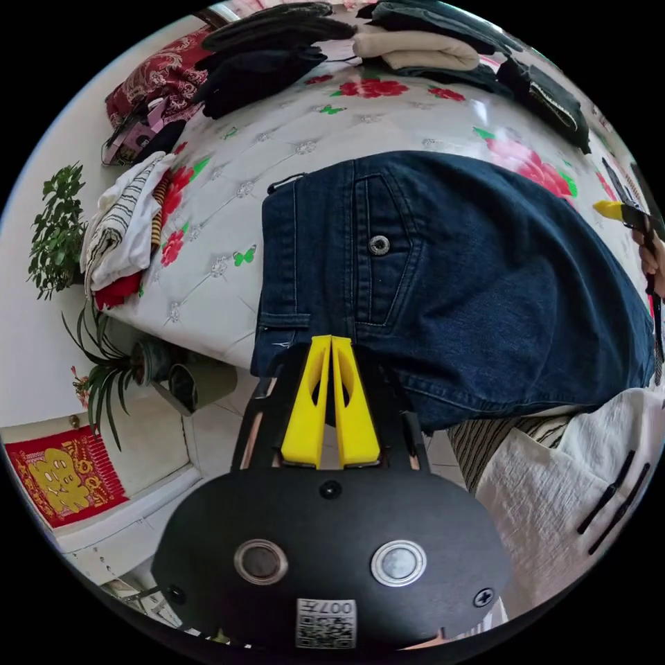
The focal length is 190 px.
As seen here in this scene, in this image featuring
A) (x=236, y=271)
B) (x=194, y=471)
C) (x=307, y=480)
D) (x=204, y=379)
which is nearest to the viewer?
(x=307, y=480)

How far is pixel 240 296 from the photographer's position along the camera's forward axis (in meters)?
0.227

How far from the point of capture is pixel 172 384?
867 mm

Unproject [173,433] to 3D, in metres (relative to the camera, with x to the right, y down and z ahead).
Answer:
(-1.412, 0.839, 1.217)

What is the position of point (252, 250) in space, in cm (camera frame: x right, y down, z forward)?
(-10.9, -11.5, 22.8)

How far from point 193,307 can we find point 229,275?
0.083 m

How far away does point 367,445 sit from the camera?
0.064 meters

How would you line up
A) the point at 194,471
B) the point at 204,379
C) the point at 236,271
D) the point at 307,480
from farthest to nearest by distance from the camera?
the point at 194,471
the point at 204,379
the point at 236,271
the point at 307,480

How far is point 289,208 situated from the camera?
169 mm

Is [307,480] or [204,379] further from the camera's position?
[204,379]

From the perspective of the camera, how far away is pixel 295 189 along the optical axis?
0.164 m

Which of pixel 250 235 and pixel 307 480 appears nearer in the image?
pixel 307 480

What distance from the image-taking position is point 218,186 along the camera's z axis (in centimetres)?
25.2

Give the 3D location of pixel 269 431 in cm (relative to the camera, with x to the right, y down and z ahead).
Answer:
(-2.5, 3.5, 6.7)

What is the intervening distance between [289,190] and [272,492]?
235mm

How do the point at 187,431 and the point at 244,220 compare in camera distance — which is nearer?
the point at 244,220

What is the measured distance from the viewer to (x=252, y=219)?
232 mm

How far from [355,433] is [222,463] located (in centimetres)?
184.2

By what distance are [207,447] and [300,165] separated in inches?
74.88

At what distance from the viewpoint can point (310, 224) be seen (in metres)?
0.168

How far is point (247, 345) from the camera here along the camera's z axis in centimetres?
22.8

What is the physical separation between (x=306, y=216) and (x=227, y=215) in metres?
0.176

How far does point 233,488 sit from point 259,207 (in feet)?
1.008
